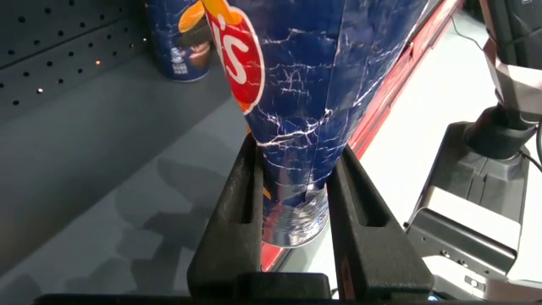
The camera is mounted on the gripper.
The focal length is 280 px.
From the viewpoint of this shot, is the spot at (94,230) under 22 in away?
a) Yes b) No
a
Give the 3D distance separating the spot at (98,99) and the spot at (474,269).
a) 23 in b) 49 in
a
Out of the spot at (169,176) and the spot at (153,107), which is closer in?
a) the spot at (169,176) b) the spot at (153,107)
a
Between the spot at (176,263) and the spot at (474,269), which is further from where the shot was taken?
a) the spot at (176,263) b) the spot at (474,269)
b
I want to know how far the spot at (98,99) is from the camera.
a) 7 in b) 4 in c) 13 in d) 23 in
c
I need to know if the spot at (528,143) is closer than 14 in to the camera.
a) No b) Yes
a
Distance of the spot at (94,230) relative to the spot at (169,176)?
3 in
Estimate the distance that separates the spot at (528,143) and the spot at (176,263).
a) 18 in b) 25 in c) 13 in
b
